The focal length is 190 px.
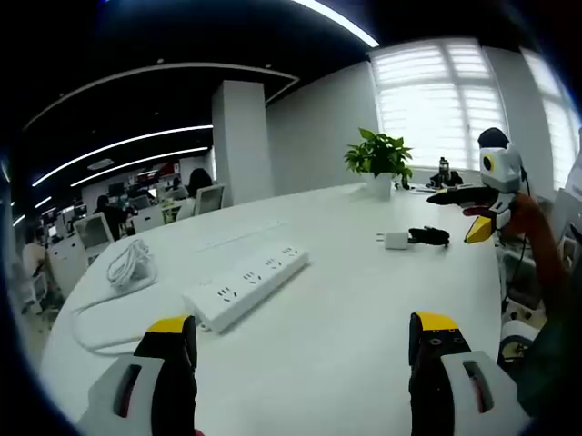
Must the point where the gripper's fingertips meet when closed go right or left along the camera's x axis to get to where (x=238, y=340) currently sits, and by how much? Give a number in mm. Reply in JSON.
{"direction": "left", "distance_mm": 63}

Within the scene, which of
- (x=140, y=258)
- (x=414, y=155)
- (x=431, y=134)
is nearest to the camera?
(x=140, y=258)

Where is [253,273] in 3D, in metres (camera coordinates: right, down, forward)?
(-0.064, 0.064, 0.258)

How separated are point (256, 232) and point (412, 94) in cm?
248.3

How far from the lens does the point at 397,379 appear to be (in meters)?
0.108

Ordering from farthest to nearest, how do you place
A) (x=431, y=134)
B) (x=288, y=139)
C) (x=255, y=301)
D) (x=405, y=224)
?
(x=288, y=139)
(x=431, y=134)
(x=405, y=224)
(x=255, y=301)

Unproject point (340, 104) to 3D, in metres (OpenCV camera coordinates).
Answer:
(0.612, -1.835, 2.369)

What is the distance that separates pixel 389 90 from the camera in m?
1.825

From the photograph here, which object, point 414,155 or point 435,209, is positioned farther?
point 414,155

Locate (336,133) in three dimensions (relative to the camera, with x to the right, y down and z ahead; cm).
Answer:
(56.4, -140.6, 259.1)

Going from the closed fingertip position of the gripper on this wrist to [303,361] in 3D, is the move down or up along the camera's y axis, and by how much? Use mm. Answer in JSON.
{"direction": "down", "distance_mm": 72}

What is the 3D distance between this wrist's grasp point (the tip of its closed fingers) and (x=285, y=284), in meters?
0.156

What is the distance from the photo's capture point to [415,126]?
178.2cm

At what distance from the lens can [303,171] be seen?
131.83 inches

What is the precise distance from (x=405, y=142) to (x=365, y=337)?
2486 millimetres

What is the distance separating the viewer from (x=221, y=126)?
2696 mm

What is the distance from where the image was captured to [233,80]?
2.380 metres

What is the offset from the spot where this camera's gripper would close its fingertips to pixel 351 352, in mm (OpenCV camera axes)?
(52, 67, 25)

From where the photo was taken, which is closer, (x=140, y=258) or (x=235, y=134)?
(x=140, y=258)

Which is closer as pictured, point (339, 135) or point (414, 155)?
point (414, 155)

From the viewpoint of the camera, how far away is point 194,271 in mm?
335

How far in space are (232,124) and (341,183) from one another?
1983 mm

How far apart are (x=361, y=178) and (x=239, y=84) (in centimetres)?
253.8

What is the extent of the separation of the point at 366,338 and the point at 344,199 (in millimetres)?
799

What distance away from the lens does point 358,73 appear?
6.411 feet

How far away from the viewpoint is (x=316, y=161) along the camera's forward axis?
10.043ft

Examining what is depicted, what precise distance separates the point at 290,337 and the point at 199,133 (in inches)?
245.34
